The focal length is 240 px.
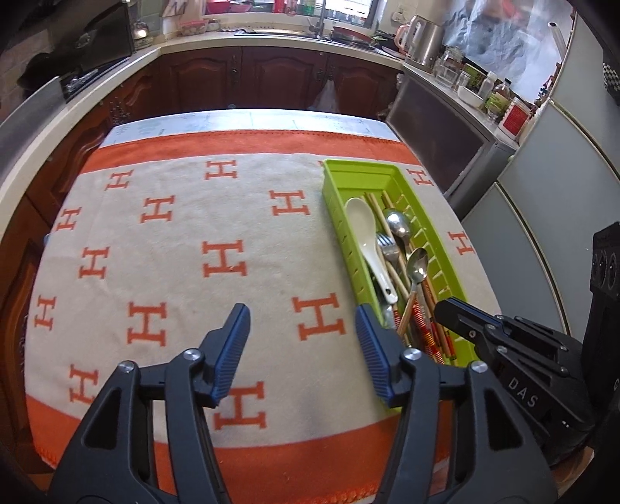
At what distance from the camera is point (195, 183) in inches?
11.86

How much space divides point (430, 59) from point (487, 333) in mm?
1315

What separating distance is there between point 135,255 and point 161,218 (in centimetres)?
5.8

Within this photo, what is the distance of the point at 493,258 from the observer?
0.554 meters

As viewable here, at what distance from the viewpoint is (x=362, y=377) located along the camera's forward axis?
198 millimetres

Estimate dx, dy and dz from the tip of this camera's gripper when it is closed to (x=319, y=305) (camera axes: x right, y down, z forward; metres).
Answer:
(0.016, 0.027, 0.105)

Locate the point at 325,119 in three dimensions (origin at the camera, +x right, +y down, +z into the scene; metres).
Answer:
(0.048, -0.274, 0.473)

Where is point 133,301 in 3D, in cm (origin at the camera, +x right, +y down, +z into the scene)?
(-17.8, 6.0, 19.8)

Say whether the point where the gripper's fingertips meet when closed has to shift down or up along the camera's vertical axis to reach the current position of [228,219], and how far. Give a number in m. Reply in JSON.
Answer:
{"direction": "up", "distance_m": 0.064}

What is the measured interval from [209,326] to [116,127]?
0.519 metres

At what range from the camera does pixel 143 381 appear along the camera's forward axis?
6.3 cm

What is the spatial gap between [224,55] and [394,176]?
2.900 feet

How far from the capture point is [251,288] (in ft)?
0.768

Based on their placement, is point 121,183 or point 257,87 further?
point 257,87

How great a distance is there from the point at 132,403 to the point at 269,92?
1.114 metres

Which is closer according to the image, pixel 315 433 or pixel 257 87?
pixel 315 433

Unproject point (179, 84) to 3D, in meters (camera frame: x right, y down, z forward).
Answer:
(-0.531, -0.683, 0.753)

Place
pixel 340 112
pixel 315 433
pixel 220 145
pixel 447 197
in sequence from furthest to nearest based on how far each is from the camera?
pixel 340 112 > pixel 447 197 > pixel 220 145 > pixel 315 433

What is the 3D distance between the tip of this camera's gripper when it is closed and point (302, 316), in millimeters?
102

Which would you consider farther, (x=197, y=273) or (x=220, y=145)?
(x=220, y=145)

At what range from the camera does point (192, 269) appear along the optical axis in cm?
23.3

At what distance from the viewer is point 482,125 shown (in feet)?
1.677

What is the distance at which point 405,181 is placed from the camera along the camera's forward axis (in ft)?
1.007

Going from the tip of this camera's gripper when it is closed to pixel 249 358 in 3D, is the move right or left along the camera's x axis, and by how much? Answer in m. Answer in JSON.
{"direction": "left", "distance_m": 0.048}

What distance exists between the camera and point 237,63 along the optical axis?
0.747 m

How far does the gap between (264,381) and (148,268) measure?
0.557 feet

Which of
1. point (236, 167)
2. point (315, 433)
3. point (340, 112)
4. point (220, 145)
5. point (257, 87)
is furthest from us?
point (340, 112)
